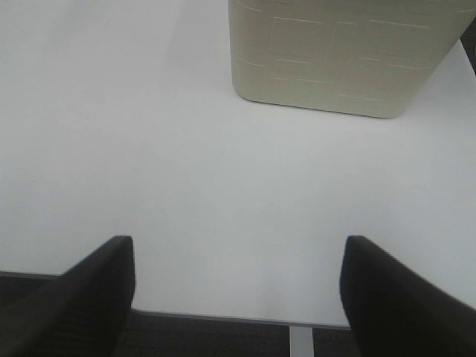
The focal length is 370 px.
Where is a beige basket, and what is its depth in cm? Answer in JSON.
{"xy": [346, 56], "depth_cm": 34.4}
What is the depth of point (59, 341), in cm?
7.2
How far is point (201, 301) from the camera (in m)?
0.316
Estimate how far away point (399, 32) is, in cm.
30.8
